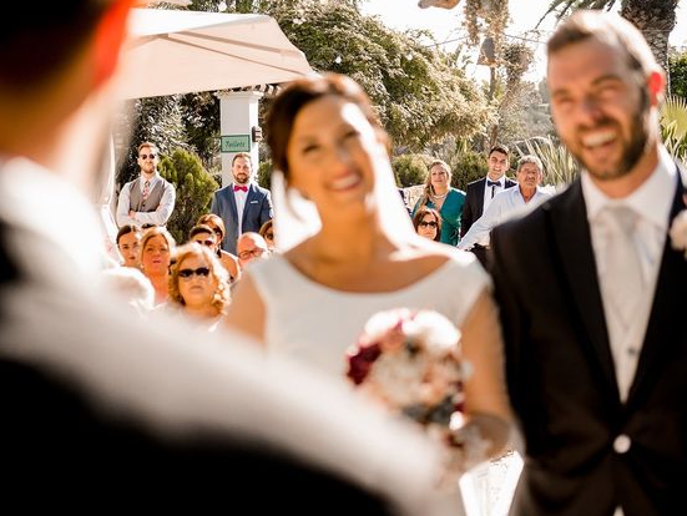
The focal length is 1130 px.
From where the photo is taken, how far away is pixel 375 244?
3.78 metres

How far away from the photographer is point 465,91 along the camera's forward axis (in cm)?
4233

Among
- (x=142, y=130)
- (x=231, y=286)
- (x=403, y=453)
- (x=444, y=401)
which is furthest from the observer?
(x=142, y=130)

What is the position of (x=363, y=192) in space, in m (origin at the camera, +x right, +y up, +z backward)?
(0.06, 0.21, -3.66)

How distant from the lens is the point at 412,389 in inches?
119

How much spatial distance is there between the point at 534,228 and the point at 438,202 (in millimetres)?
9204

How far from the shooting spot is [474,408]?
3.39 metres

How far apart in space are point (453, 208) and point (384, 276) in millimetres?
9046

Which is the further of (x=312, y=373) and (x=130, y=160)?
(x=130, y=160)

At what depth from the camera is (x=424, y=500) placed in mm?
816

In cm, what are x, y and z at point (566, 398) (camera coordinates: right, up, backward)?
(68, -43, -343)

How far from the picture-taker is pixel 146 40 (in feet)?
26.6

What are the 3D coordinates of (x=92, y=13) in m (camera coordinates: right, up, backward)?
(-0.19, 0.18, -0.84)

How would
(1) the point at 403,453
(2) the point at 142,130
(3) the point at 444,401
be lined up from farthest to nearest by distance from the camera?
(2) the point at 142,130
(3) the point at 444,401
(1) the point at 403,453

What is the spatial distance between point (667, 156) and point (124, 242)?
567 centimetres

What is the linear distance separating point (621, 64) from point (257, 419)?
3.00 m

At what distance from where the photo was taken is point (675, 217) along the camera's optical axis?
3443 millimetres

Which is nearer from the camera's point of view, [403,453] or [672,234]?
[403,453]

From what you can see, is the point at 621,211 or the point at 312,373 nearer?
the point at 312,373

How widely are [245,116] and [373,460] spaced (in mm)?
19368

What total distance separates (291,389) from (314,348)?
2.88 metres

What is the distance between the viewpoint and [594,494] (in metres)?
3.50

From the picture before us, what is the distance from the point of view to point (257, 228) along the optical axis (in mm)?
11837
